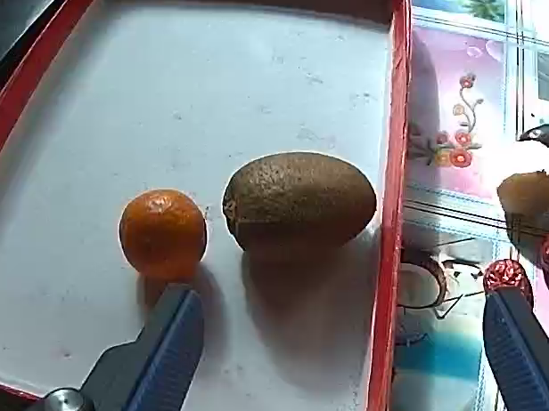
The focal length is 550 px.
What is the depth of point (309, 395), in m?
0.19
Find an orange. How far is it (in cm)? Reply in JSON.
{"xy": [162, 236], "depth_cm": 20.1}
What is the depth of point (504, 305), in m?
0.10
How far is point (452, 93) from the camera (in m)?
0.31
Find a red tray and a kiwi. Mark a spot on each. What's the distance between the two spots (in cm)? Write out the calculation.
Red tray: at (399, 117), depth ~ 25.7 cm
Kiwi: at (299, 199), depth ~ 20.8 cm
Offset across the image ~ 5.5 cm
Depth offset = 25.7 - 20.8 = 4.9 cm
Total distance = sqrt(offset across the image**2 + depth offset**2) = sqrt(5.5**2 + 4.9**2) = 7.4 cm
